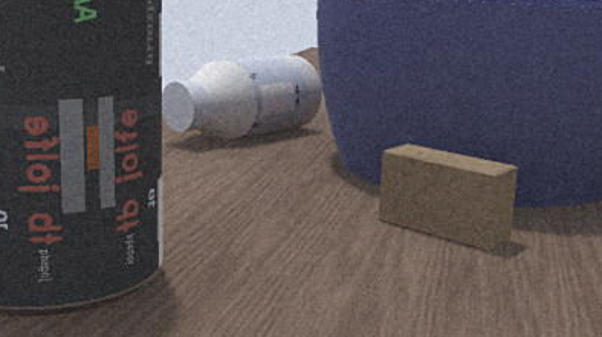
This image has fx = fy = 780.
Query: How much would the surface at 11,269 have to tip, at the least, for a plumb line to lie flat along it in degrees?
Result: 0°
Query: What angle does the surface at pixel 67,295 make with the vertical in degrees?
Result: 0°
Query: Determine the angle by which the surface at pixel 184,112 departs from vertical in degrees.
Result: 0°
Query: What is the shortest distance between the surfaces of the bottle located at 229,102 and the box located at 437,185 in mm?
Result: 145 millimetres
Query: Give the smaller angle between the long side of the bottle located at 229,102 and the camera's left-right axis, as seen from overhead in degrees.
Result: 49°
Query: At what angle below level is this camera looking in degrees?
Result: 15°
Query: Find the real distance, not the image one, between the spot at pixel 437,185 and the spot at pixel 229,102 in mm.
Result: 181 millimetres
